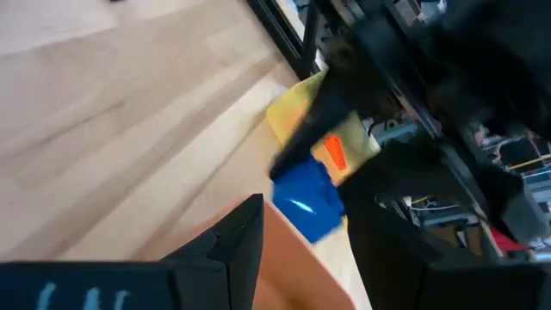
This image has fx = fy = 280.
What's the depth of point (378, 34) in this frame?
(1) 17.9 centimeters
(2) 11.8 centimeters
2
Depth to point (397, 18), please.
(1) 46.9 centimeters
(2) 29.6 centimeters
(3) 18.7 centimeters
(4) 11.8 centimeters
4
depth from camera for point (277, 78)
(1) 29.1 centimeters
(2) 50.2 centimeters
2
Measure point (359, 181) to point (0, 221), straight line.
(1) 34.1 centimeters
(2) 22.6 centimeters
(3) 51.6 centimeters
2
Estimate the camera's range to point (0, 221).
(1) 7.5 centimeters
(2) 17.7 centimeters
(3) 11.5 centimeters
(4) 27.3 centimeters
2
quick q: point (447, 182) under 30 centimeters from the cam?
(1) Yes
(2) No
1
